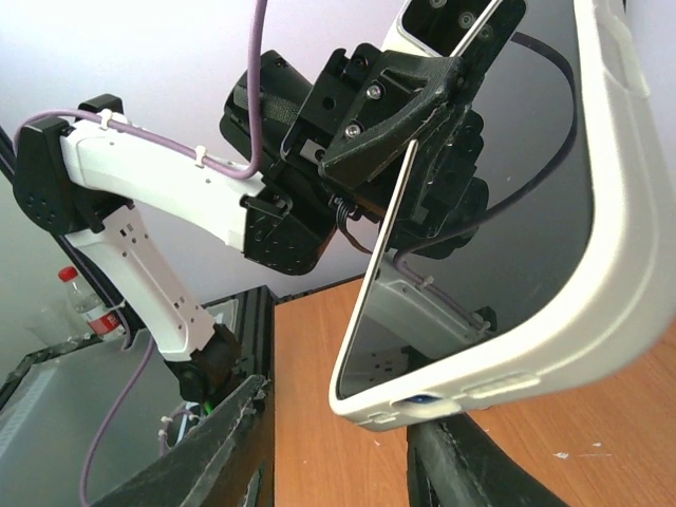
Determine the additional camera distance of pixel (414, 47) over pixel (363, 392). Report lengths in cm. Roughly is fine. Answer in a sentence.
Seen from the camera, pixel (414, 47) lies further off than pixel (363, 392) by about 13 centimeters.

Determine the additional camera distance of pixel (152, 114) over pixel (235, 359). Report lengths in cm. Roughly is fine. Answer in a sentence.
Seen from the camera, pixel (152, 114) lies further off than pixel (235, 359) by about 13 centimeters.

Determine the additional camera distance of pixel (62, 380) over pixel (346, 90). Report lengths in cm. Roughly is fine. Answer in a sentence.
Seen from the camera, pixel (62, 380) lies further off than pixel (346, 90) by about 60 centimeters.

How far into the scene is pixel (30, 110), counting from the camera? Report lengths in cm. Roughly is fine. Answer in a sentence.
In this image, the depth of pixel (30, 110) is roughly 66 centimeters.

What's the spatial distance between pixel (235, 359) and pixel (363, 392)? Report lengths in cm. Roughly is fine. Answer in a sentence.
Going straight from pixel (235, 359) to pixel (363, 392) covers 51 centimeters.

